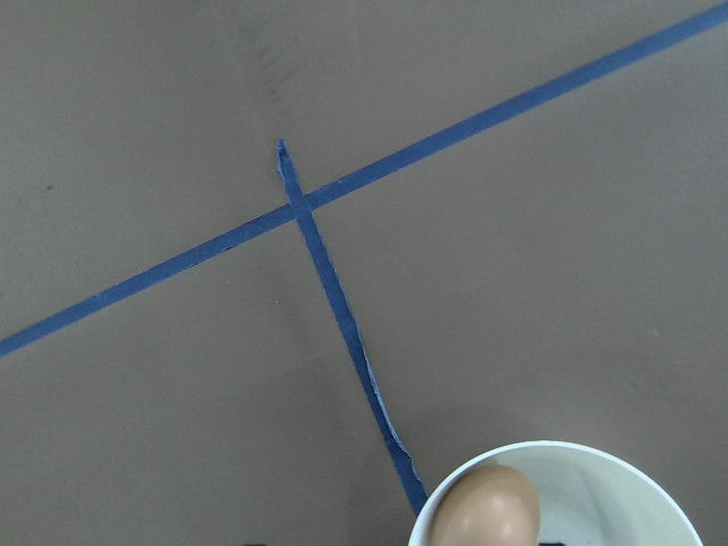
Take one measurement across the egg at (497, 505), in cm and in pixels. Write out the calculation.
Real size ≈ 4.5 cm
Edges: (438, 505), (538, 505)
Size in the image = 538 - 438 = 100 px
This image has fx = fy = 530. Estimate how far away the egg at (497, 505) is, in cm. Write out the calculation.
Depth = focal length * real size / size in the image = 530 * 4.5 / 100 = 23.9 cm
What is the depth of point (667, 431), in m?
0.256
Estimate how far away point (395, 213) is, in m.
0.291
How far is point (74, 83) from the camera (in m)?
0.336
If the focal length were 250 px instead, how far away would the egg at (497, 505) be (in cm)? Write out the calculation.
Depth = focal length * real size / size in the image = 250 * 4.5 / 100 = 11.2 cm
